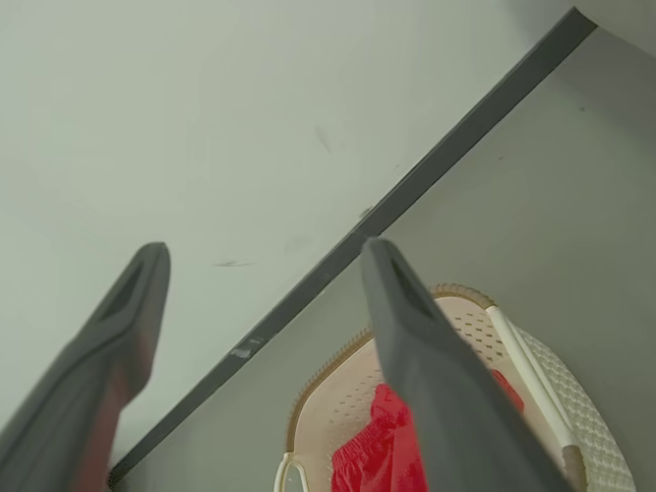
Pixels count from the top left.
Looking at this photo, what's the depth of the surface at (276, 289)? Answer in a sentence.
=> Its depth is about 83.5 centimeters.
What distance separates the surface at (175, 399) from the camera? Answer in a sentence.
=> The camera is 103.6 centimeters from the surface at (175, 399).
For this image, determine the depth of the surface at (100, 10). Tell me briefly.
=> Estimated at 45.3 centimeters.
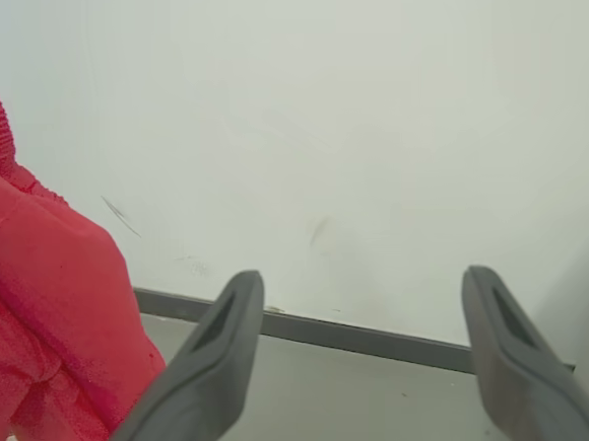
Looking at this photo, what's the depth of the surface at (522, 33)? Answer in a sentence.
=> Its depth is about 37.1 centimeters.
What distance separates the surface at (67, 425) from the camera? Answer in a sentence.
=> The camera is 26.8 centimeters from the surface at (67, 425).
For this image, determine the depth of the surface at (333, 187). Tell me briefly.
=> Estimated at 51.0 centimeters.
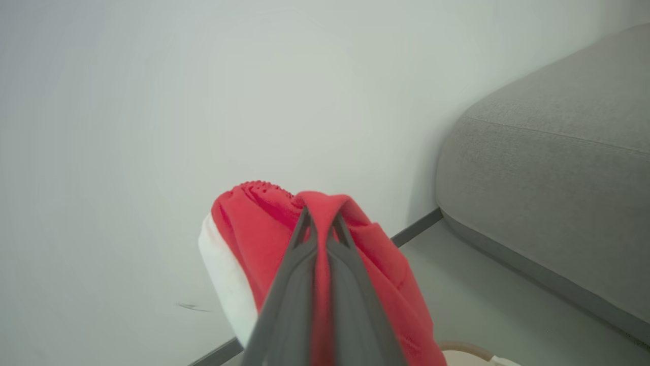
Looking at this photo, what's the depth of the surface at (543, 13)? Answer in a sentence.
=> Its depth is about 57.0 centimeters.
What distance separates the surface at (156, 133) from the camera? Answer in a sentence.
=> The camera is 30.2 centimeters from the surface at (156, 133).
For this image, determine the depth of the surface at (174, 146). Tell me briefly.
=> Estimated at 31.7 centimeters.
